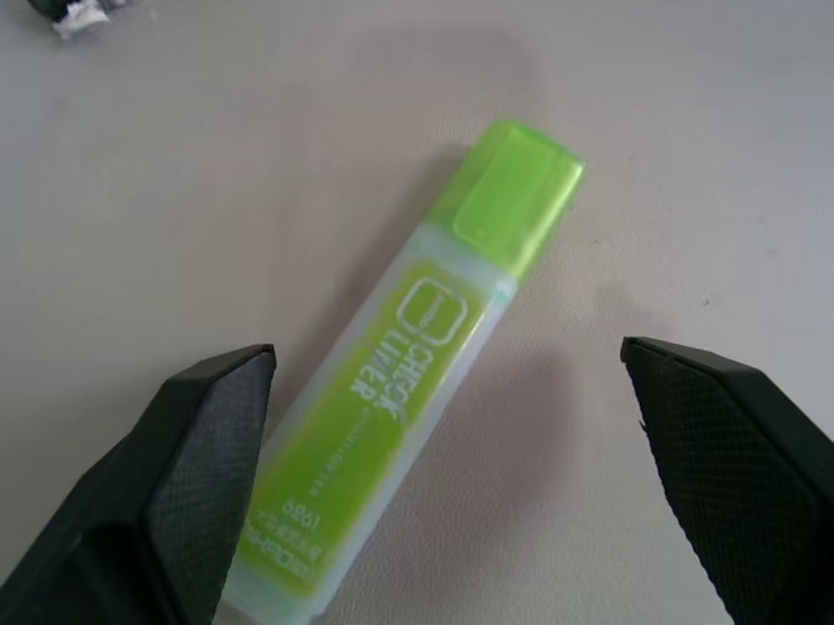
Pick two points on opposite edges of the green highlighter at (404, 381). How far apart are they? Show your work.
True size ≈ 2.3 cm
Edge pixels: (338, 341), (445, 405)
Size in pixels = sqrt((445 - 338)^2 + (405 - 341)^2) = 125 px
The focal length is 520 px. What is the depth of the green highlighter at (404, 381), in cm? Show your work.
Distance from the camera = focal length * true size / size in pixels = 520 * 2.3 / 125 = 9.6 cm
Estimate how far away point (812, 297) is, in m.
0.125
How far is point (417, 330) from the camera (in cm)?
9.7
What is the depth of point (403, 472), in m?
0.094
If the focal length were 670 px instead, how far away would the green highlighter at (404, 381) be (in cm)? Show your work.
Distance from the camera = focal length * true size / size in pixels = 670 * 2.3 / 125 = 12.3 cm
